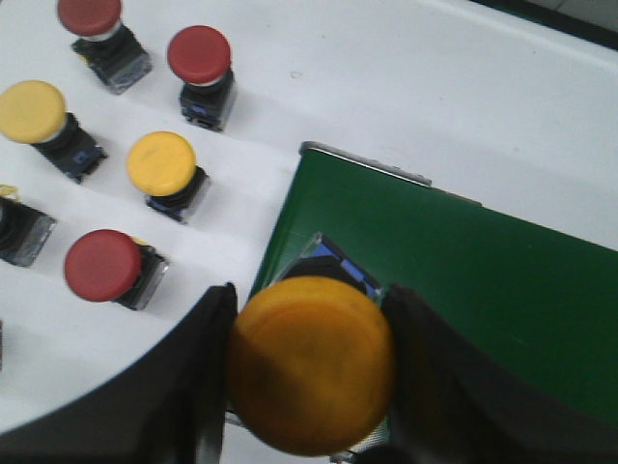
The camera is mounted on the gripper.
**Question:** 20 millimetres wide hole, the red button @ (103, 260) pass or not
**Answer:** no

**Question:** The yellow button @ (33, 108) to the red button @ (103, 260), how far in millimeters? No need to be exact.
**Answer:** about 97 millimetres

